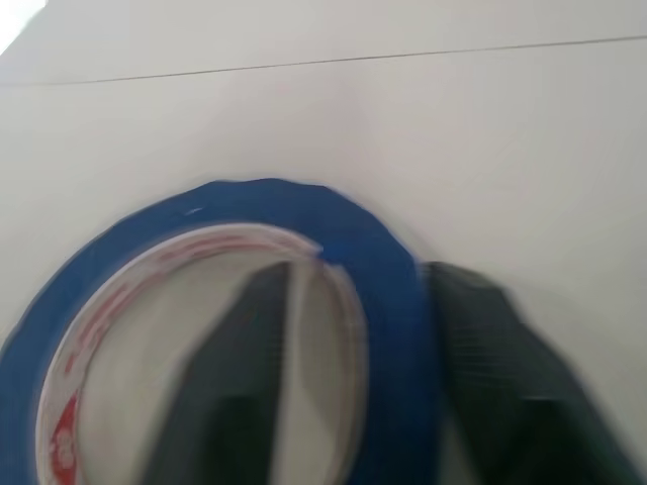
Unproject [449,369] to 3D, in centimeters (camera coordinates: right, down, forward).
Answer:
(2.5, 2.5, 7.9)

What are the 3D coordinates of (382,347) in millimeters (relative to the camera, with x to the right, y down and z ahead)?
(13, 23, 89)

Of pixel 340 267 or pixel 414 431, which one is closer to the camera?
pixel 414 431

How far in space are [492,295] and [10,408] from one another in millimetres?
131

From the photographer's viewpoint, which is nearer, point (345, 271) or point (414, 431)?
point (414, 431)

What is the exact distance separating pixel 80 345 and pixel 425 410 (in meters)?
0.102

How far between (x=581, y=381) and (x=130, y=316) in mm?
121

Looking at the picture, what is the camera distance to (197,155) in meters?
0.163

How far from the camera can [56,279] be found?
13.2cm

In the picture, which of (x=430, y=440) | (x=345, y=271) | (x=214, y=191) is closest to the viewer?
(x=430, y=440)

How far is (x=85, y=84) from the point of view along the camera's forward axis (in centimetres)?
22.5

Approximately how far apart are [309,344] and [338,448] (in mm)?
27

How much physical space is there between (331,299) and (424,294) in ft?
0.087

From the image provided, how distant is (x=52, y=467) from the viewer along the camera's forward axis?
10.2cm

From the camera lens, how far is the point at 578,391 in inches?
2.56

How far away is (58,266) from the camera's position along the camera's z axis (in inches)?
5.73

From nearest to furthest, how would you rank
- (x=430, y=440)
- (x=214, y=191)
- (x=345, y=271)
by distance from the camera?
1. (x=430, y=440)
2. (x=345, y=271)
3. (x=214, y=191)

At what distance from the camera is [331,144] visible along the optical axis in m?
0.149

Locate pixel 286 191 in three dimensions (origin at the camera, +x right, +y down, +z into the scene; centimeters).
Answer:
(-1.3, -1.8, 13.2)

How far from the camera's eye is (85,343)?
4.75 inches

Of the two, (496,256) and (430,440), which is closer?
(430,440)

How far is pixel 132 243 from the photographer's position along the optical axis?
131 mm
